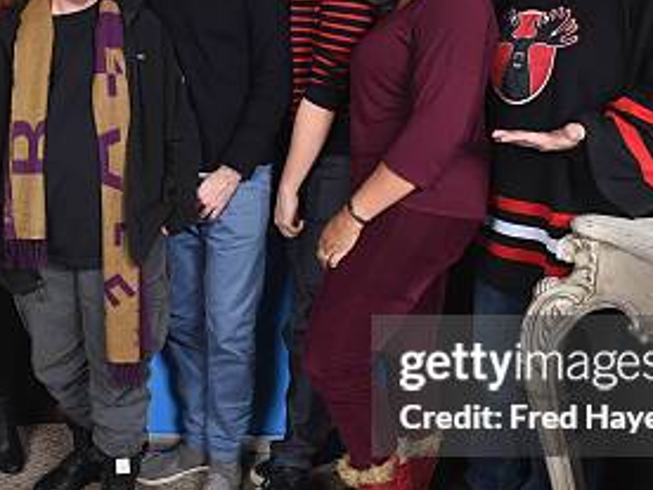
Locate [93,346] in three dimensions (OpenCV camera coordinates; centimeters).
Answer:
(-56, 25, 221)

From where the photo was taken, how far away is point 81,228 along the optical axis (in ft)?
6.84

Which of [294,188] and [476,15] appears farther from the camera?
[294,188]

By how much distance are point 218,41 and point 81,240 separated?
1.93 feet

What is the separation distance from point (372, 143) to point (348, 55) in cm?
27

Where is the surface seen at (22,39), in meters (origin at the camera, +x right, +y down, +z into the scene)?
(-0.68, -0.46, 2.02)

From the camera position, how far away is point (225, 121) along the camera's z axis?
2.29 m

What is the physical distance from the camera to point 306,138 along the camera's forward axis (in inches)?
88.8

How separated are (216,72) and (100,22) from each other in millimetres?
330

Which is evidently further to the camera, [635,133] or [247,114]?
[247,114]

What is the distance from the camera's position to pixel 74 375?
2304mm

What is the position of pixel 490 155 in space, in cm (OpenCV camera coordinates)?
(36, -20, 212)

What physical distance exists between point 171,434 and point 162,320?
668 millimetres

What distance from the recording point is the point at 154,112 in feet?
6.89

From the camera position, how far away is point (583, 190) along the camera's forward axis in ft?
6.49

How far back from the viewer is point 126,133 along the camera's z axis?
6.76 feet

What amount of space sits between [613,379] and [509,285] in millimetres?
378

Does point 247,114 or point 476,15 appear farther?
point 247,114

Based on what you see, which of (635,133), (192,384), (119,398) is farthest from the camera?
(192,384)

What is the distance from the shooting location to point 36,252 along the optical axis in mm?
2076

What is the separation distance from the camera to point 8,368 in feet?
8.74

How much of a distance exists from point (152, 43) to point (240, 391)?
0.98m

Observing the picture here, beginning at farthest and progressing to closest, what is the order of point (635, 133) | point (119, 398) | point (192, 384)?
1. point (192, 384)
2. point (119, 398)
3. point (635, 133)
